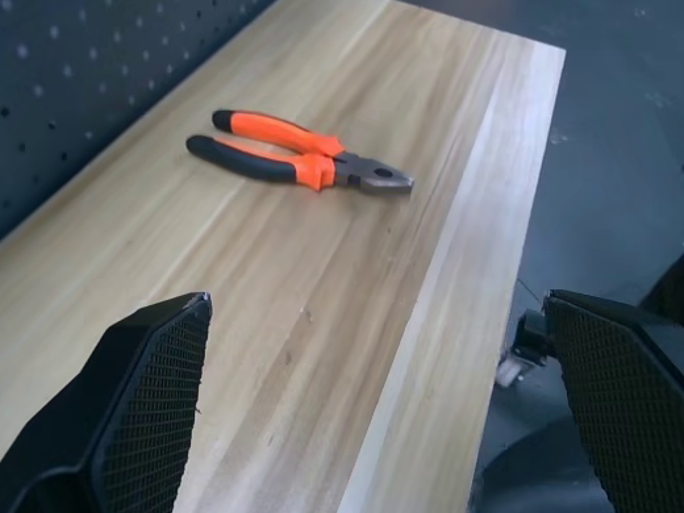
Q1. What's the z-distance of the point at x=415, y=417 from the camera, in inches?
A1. 10.4 in, roughly.

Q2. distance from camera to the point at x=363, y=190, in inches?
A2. Estimated at 14.2 in.

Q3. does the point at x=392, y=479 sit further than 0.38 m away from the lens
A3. no

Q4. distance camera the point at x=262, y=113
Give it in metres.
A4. It's roughly 0.406 m from the lens.

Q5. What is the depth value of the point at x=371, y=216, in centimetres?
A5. It's about 34.7 cm away.

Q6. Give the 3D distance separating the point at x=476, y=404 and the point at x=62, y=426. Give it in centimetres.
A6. Looks like 24.1 cm.

